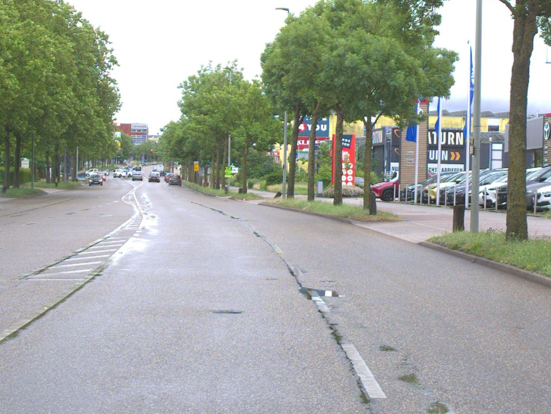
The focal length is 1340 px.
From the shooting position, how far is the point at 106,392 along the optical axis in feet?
32.6

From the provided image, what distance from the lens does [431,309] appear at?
52.7 ft

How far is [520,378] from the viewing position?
35.1 ft

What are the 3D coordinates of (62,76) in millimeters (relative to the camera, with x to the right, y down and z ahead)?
(-11916, -7251, 75059)

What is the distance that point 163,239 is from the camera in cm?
3251

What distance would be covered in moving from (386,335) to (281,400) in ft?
13.8

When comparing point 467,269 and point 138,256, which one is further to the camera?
point 138,256

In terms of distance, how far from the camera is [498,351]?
12.3 meters

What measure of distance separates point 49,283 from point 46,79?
5646cm

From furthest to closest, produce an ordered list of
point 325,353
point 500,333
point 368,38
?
point 368,38 → point 500,333 → point 325,353

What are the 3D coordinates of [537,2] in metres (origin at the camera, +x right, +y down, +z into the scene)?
(4.73, -3.66, 24.23)

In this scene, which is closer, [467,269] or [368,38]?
[467,269]

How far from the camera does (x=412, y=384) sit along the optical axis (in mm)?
10111

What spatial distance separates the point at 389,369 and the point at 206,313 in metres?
4.66

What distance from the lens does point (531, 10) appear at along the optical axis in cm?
2404

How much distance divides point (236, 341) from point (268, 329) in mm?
1099

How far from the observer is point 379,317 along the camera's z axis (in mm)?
15239

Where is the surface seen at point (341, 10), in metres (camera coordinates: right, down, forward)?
(2.52, -7.49, 51.50)

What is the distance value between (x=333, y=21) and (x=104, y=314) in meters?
30.7

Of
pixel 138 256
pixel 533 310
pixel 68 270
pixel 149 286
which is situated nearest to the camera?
pixel 533 310

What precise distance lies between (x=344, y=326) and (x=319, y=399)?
4774mm

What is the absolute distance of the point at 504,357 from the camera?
11623 millimetres

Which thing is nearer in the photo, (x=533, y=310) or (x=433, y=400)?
(x=433, y=400)
